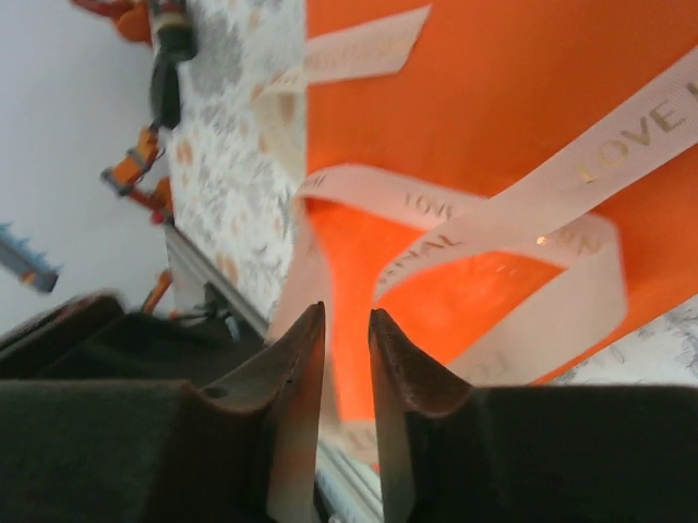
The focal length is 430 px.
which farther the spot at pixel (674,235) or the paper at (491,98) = The paper at (491,98).
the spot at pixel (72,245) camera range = 0.714 m.
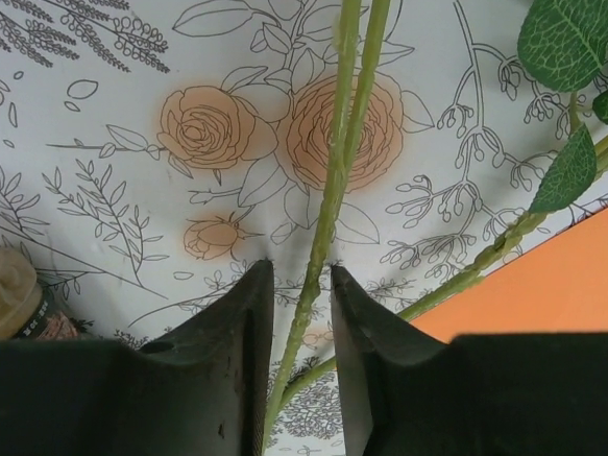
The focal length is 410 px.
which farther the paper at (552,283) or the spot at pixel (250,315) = The paper at (552,283).
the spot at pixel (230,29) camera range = 0.105 m.
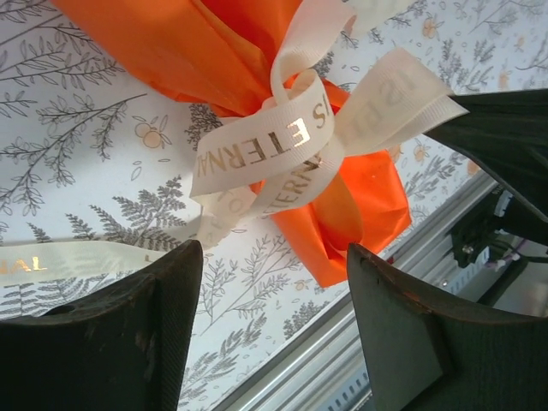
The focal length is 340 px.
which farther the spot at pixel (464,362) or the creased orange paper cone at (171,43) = The creased orange paper cone at (171,43).
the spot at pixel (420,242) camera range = 0.373 m.
